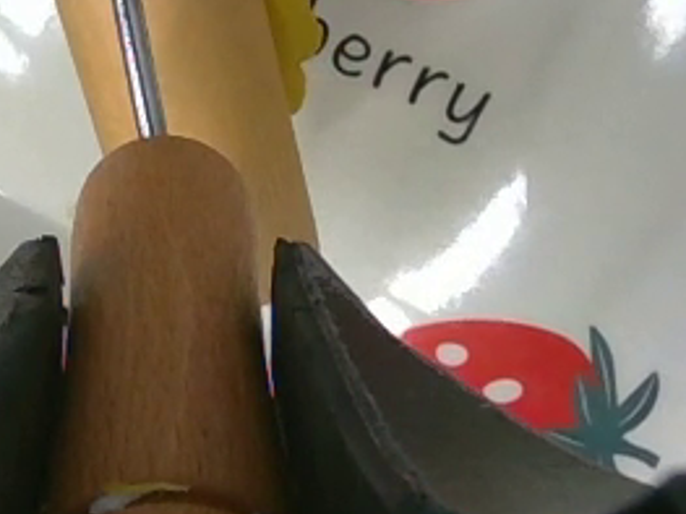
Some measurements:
Range to the point at <225, 139> in centimetres? Leave out the unit. Answer: 21.9
I'm trying to tell which is farther from the camera, the point at <549, 207> or the point at <256, 327>. Answer: point at <549, 207>
Estimate the real-world distance between the point at <436, 476> and the point at <543, 306>. Give it in centimetres. Leave out the unit. Answer: 23.3
distance from camera to the point at <436, 476> in centimetres? Leave out the unit. Answer: 7.7
What distance separates the point at <223, 301> from the camera in centimetres? Leave out the unit. Answer: 13.6
In this image, which is closer: the point at <543, 306> or the point at <144, 502>? Answer: point at <144, 502>
how far away is the point at <256, 327> from the point at <144, 502>
Give it in centimetres. Leave out the unit. Answer: 4.0
